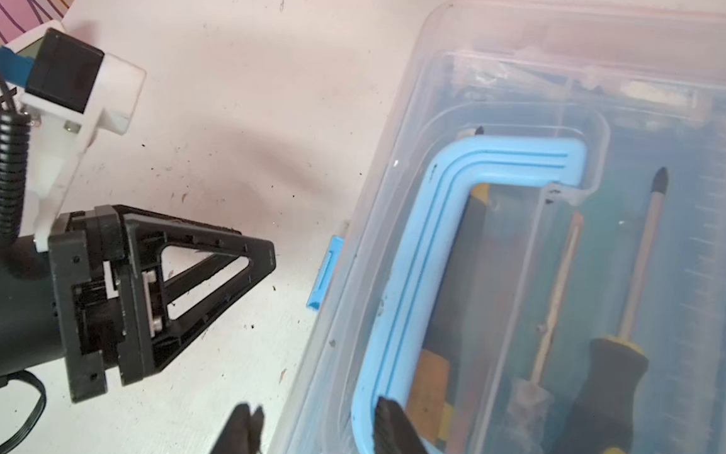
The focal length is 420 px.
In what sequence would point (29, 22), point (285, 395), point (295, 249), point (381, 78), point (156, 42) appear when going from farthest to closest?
point (29, 22) > point (156, 42) > point (381, 78) > point (295, 249) > point (285, 395)

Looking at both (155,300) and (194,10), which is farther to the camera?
(194,10)

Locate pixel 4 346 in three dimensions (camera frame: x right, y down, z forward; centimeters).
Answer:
(-14.9, 4.6, 16.2)

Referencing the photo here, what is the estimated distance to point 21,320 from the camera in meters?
0.164

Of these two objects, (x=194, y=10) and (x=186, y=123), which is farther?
(x=194, y=10)

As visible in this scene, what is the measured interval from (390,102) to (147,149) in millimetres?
230

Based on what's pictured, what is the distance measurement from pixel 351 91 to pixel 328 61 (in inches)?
1.53

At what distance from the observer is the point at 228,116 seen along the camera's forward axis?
0.364 meters

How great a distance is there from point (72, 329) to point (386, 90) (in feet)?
0.857

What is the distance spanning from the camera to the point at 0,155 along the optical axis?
0.132 metres

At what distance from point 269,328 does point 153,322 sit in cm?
12.2

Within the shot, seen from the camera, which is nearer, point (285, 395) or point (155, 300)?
point (155, 300)

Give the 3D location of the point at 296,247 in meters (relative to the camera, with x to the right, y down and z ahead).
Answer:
(-0.052, 0.013, 0.314)

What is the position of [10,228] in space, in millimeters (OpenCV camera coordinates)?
(-140, 1, 152)

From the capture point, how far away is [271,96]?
359 millimetres

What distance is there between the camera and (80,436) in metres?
0.310

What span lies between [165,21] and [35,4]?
239 millimetres

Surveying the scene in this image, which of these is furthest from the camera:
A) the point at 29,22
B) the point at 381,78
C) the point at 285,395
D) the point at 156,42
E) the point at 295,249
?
the point at 29,22

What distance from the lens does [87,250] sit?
6.34 inches

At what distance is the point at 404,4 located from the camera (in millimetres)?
354

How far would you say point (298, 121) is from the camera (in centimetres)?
34.5

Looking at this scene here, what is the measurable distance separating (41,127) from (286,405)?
0.669 ft

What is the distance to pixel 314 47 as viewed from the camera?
1.190ft
